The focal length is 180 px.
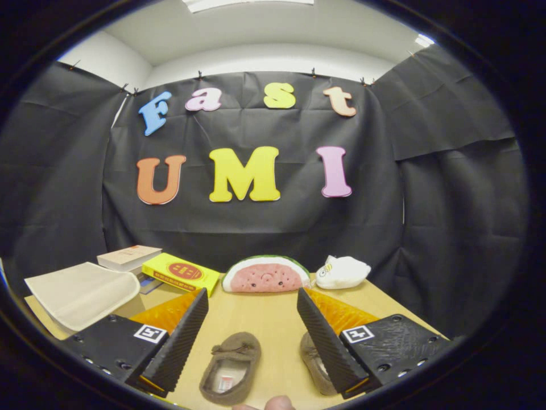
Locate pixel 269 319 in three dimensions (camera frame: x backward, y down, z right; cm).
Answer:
(-39.4, 34.5, -0.3)

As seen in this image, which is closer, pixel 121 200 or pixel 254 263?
pixel 254 263

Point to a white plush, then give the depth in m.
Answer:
(342,271), 0.535 m

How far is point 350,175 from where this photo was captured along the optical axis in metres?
0.90

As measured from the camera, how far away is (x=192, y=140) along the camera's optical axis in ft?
2.94

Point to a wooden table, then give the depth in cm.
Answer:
(266, 313), 42.5 cm

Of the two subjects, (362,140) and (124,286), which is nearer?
(124,286)

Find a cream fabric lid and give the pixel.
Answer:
[81, 293]

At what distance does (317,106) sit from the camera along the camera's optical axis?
92.7 centimetres

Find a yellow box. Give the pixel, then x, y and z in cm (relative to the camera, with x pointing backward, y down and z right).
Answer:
[181, 274], at (-53.9, 27.7, -31.5)

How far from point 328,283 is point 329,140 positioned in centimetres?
80.5

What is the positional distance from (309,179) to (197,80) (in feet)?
3.61

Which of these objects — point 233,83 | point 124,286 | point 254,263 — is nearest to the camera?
point 124,286

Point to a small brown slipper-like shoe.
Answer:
(231, 367)

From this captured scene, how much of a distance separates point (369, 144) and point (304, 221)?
64.0 cm

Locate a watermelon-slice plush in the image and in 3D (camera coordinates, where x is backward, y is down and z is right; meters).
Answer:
(266, 274), at (-0.546, 0.254, -0.018)

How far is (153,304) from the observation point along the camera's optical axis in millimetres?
384

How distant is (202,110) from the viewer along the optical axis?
35.41 inches

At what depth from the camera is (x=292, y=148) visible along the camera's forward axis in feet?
3.00

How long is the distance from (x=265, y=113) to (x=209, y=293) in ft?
3.37

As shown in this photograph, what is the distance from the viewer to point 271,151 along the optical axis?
904 millimetres

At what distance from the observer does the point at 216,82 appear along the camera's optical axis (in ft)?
2.98

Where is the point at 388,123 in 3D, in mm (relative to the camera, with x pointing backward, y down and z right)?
(-864, -586, 735)
